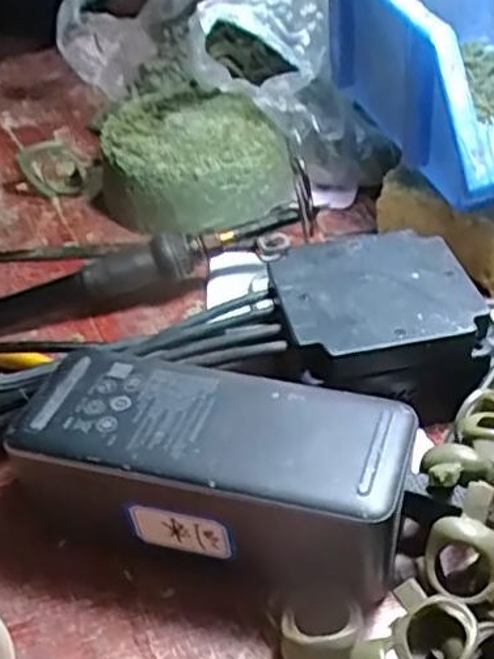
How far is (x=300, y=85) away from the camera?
449mm

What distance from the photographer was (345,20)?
43.6 centimetres

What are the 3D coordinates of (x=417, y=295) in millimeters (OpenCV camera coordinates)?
(69, -14, 302)

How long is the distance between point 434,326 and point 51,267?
0.744 ft

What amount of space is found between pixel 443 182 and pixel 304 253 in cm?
9.3

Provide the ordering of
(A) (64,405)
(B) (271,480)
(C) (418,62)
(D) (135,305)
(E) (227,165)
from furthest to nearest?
(E) (227,165)
(D) (135,305)
(C) (418,62)
(A) (64,405)
(B) (271,480)

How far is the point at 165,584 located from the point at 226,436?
5.9cm

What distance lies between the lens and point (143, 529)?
251mm

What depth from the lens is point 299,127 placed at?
455 millimetres

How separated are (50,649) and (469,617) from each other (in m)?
0.136

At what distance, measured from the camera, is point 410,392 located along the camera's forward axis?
0.963 feet

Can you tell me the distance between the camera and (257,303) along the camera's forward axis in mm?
317

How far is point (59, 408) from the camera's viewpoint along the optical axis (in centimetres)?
25.6

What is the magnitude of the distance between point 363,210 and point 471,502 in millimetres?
274

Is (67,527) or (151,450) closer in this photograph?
(151,450)

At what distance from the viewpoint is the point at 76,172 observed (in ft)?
1.691

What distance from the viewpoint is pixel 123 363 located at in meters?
0.273

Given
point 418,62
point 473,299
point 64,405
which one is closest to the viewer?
point 64,405

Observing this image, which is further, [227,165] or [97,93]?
[97,93]

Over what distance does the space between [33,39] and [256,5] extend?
324 millimetres

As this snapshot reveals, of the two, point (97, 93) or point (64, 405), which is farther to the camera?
point (97, 93)

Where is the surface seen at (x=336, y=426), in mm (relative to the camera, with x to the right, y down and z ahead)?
(29, 32, 241)

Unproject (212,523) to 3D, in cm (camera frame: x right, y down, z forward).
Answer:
(-1.1, 6.3, 23.7)
